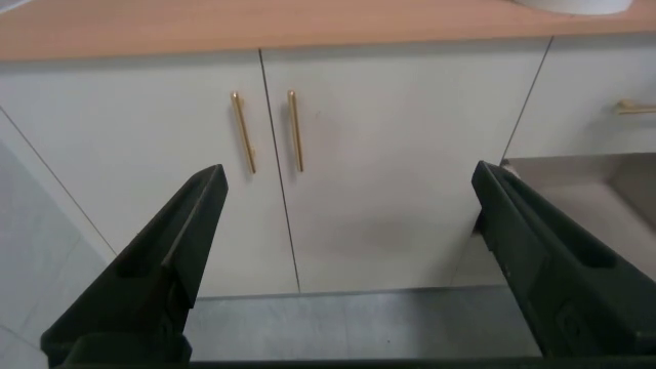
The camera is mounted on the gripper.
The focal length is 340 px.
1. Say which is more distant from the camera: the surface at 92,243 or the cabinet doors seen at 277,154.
surface at 92,243
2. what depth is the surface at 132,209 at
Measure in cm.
63.4
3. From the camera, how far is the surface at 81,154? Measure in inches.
21.2
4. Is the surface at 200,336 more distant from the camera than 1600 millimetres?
No
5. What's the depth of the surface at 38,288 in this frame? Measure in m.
0.587
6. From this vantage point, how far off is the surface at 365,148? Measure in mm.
571
